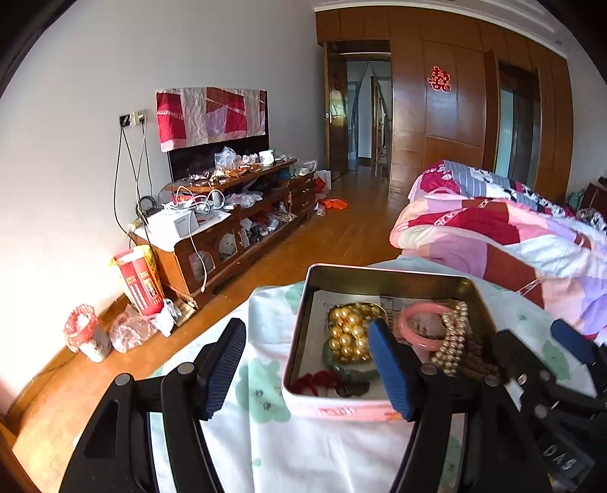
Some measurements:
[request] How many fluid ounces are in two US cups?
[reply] Two US cups hold 16 US fluid ounces.
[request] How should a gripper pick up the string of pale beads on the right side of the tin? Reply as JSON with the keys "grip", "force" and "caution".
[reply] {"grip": "pinch a few beads together near the top of the strand", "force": "light", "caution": "lift slowly so it doesn't snag on the other jewelry or snap"}
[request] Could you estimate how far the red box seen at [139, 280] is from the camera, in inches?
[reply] 36.7
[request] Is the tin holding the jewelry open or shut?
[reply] Open
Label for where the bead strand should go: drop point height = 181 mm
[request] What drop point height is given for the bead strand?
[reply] 181 mm
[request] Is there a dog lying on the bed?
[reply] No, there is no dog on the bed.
